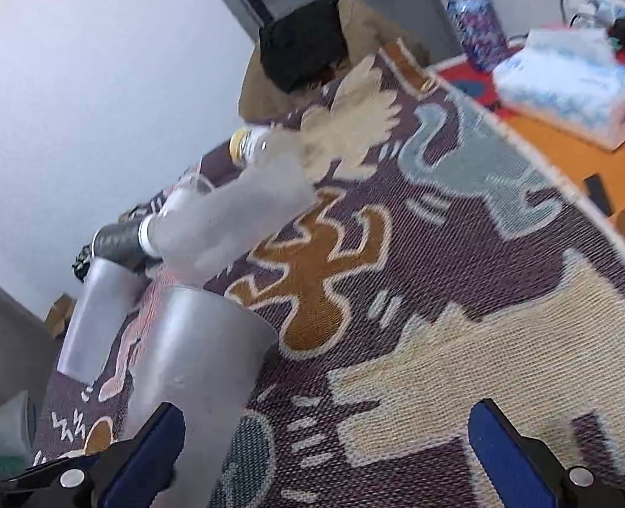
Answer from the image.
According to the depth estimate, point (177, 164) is 1.822m from the camera.
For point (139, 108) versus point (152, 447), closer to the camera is point (152, 447).
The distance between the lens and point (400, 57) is 0.461m.
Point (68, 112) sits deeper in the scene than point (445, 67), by 1.028m.
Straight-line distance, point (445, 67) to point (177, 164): 1.649m.
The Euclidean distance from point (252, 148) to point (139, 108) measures 1.552m.
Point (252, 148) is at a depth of 0.427m.
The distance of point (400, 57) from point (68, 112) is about 1.835m.
